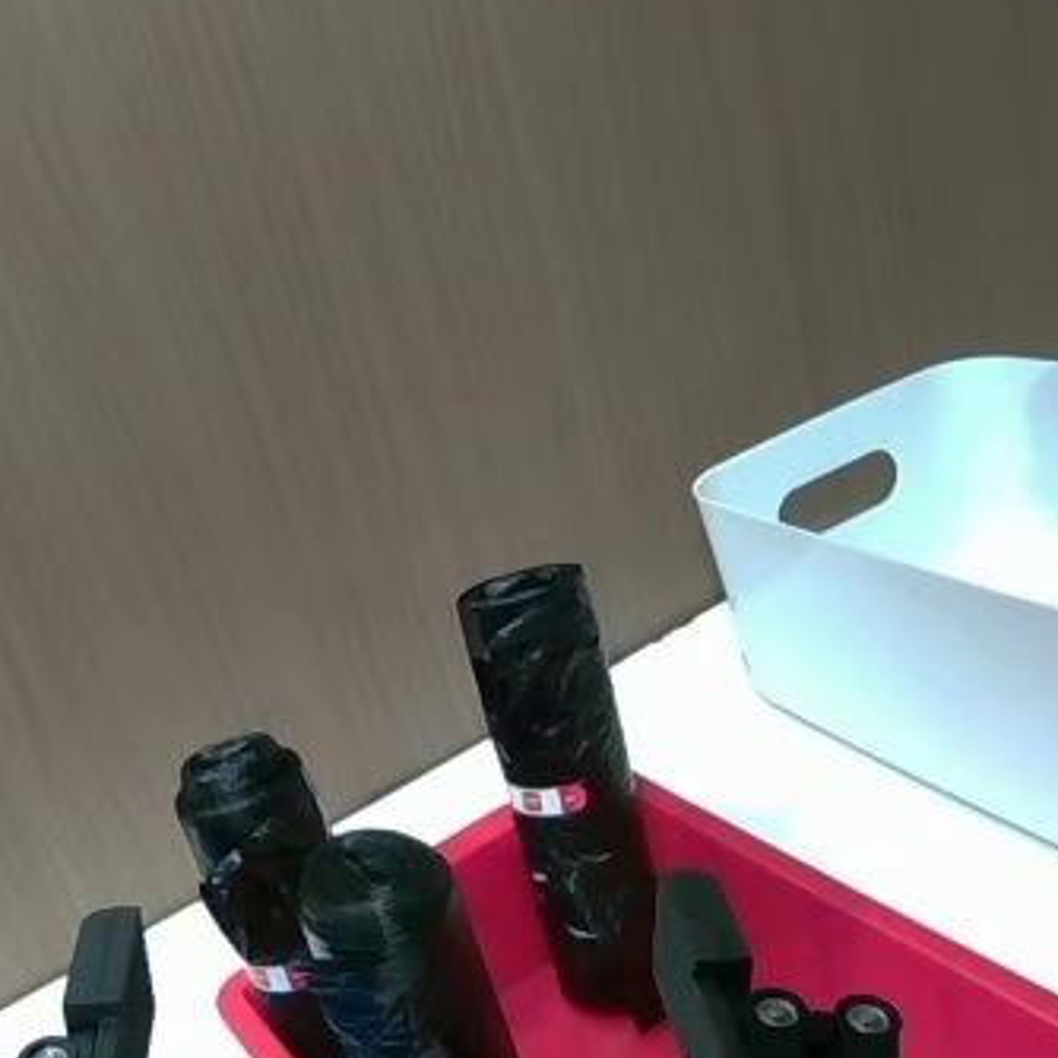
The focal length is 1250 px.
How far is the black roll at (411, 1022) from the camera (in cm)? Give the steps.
Physical span ≈ 3.9 cm
Edges: (345, 1047), (491, 994)
Span in the image = √((491 − 345)² + (1047 − 994)²) = 155 px
Depth = focal length × physical span / span in the image = 1250 × 3.9 / 155 = 31.5 cm
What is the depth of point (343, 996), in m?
0.301
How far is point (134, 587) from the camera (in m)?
0.572
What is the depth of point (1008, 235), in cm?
78.7
